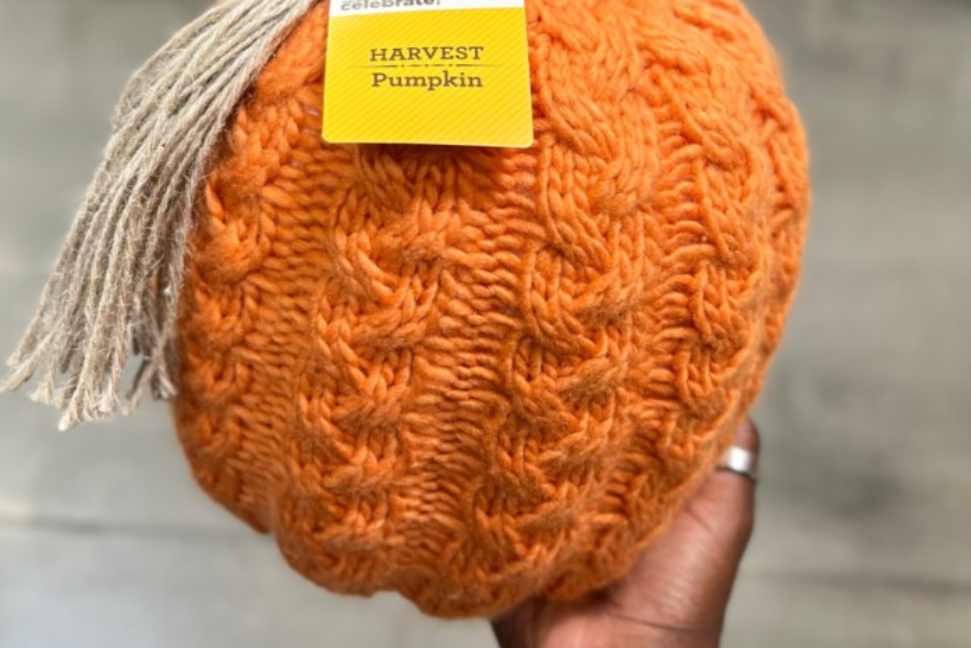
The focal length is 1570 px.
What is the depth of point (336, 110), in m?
0.474
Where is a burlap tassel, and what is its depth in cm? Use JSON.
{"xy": [160, 191], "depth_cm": 49.6}
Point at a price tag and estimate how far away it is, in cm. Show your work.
Location: (429, 59)
Edges: (325, 66), (525, 52)
Size in pixels = sqrt((525 - 325)**2 + (66 - 52)**2) = 200 px
Actual size ~ 6.2 cm
Depth = focal length * actual size / size in pixels = 1570 * 6.2 / 200 = 48.7 cm
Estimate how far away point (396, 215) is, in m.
0.480
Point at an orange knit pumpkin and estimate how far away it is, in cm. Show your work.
Location: (495, 293)
Edges: (277, 538), (746, 13)
Size in pixels = sqrt((746 - 277)**2 + (538 - 13)**2) = 704 px
Actual size ~ 22.3 cm
Depth = focal length * actual size / size in pixels = 1570 * 22.3 / 704 = 49.7 cm
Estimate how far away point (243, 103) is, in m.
0.497
